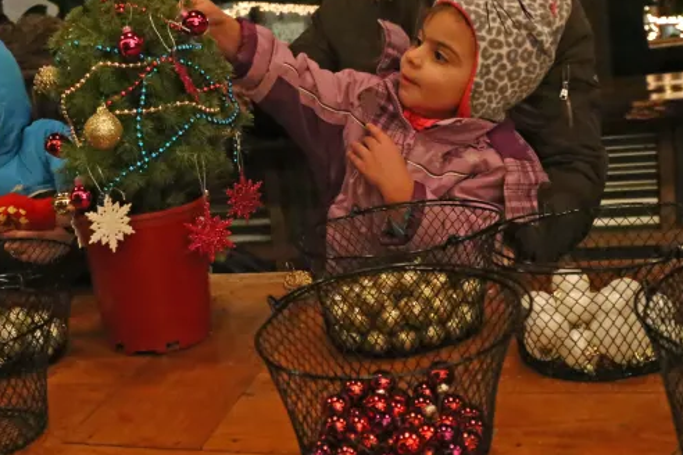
Prompt: I'm wondering whether the young girl in pink jacket at [414, 99] is less wide than 3 feet. Return a boolean.
Response: true

Prompt: Which is the more faraway one, the young girl in pink jacket at [414, 99] or the basket of silver ornaments at [603, 285]?
Response: the young girl in pink jacket

Prompt: Quick check: the red flower pot at [152, 283] wider than 0.33 feet? Return a boolean.
Response: true

Prompt: Find the distance between the wire mesh basket at [389, 402] and the camera. Give it in feet. Don't use digits.
Response: four feet

